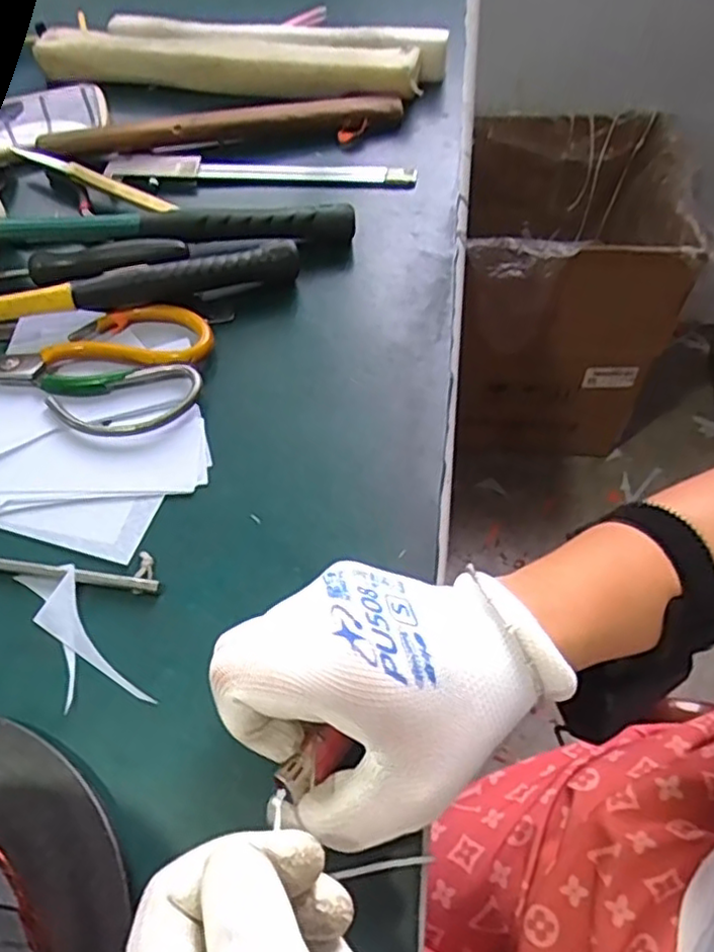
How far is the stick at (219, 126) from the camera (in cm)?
51.3
